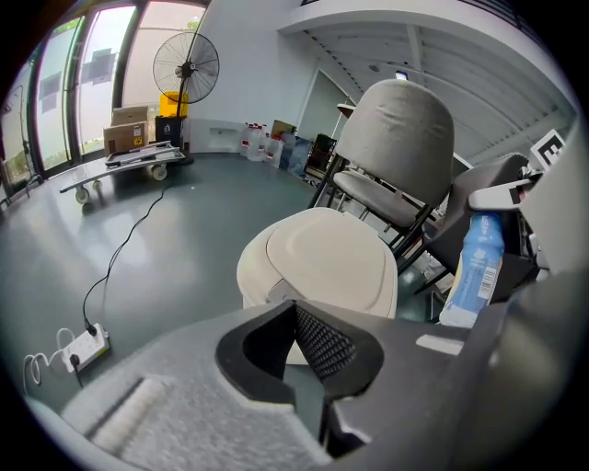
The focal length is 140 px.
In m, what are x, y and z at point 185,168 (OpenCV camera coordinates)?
(-1.148, -0.694, 1.186)

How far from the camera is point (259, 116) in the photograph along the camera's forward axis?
6.805ft

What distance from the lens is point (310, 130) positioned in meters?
3.201

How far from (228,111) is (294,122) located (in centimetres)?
156.2

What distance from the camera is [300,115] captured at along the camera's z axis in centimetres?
260.8

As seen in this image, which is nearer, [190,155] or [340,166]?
[340,166]

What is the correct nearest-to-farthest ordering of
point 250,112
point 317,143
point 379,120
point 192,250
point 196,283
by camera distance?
point 379,120 < point 196,283 < point 192,250 < point 250,112 < point 317,143

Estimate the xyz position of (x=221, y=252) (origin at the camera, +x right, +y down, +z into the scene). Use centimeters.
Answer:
(-34.3, 9.1, 62.0)

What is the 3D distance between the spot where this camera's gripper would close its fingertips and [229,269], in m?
0.550

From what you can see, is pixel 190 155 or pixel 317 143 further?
pixel 317 143

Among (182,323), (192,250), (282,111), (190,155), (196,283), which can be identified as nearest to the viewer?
(182,323)

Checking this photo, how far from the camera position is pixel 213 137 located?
1.741 meters

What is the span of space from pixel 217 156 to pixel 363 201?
6.929 ft

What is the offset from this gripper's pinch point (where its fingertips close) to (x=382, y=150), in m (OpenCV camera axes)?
(0.238, -0.283, 0.200)

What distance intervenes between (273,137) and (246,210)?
186.5 cm

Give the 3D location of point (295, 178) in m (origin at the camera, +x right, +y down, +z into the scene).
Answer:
(0.040, -0.774, 1.882)

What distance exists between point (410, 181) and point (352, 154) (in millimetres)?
205

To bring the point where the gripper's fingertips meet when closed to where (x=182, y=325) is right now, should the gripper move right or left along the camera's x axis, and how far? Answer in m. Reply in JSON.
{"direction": "left", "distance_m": 0.377}

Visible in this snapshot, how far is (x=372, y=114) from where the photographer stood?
282 mm

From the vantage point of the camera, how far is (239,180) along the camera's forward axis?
4.261 feet

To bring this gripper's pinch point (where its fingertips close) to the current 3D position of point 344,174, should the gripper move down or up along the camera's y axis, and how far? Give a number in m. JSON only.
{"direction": "up", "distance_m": 0.341}

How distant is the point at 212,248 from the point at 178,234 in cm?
21.6

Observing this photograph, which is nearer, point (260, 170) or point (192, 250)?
point (192, 250)

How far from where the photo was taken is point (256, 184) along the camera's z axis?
1337 millimetres

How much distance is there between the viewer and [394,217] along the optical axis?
0.464 meters

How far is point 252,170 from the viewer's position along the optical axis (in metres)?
1.632

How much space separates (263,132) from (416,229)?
2.274m
